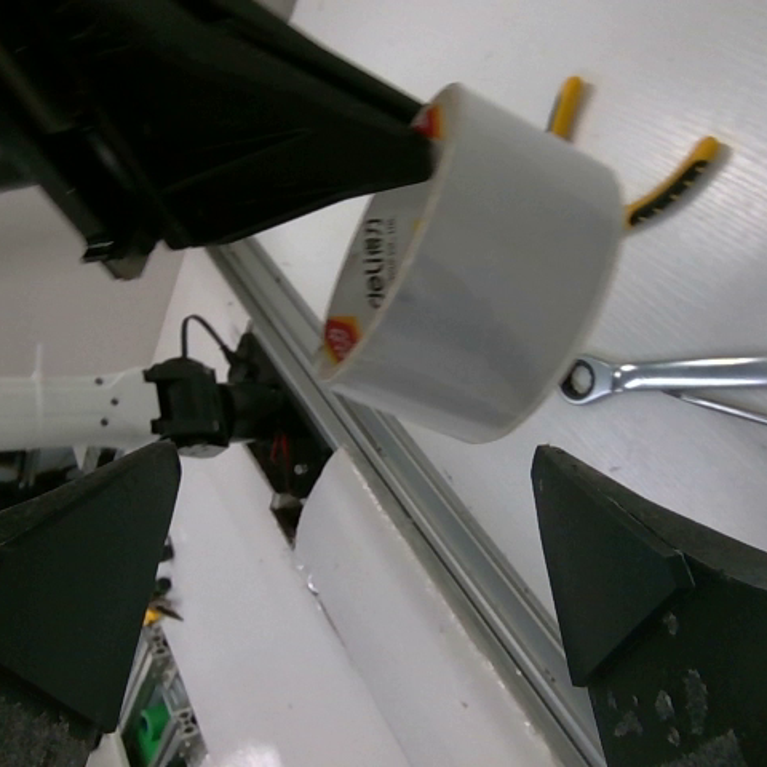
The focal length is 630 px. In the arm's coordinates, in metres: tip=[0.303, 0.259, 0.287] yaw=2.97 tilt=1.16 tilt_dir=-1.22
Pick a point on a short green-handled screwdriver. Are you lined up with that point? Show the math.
Short green-handled screwdriver: pixel (743, 414)
Where the gripper would land if lowered vertically: (759, 433)
Offset right in the picture ≈ -0.006 m
Offset up in the picture ≈ 0.010 m
Picture right, in the arm's axes = (cos(yaw), sin(yaw)) = (cos(2.97), sin(2.97)) = (-0.985, 0.171)
Picture up, in the arm's axes = (-sin(yaw), cos(yaw)) = (-0.171, -0.985)
Move = offset right × picture right + offset up × picture up = -0.006 × (-0.985, 0.171) + 0.010 × (-0.171, -0.985) = (0.004, -0.011) m
Goal = tip + move = (0.303, 0.259) + (0.004, -0.011) = (0.307, 0.248) m
Length of the move = √(0.004² + (-0.011)²) = 0.012 m
Lined up (within 0.02 m)? 0.012 < 0.02, so yes
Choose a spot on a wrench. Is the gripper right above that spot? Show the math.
Wrench: pixel (595, 379)
Where the gripper would land if lowered vertically: (759, 433)
Offset right in the picture ≈ -0.090 m
Offset up in the picture ≈ 0.031 m
Picture right, in the arm's axes = (cos(yaw), sin(yaw)) = (cos(2.97), sin(2.97)) = (-0.985, 0.171)
Picture up, in the arm's axes = (-sin(yaw), cos(yaw)) = (-0.171, -0.985)
Move = offset right × picture right + offset up × picture up = -0.090 × (-0.985, 0.171) + 0.031 × (-0.171, -0.985) = (0.083, -0.046) m
Goal = tip + move = (0.303, 0.259) + (0.083, -0.046) = (0.386, 0.213) m
Length of the move = √(0.083² + (-0.046)²) = 0.095 m
Lined up (within 0.02 m)? 0.095 ≥ 0.02, so no
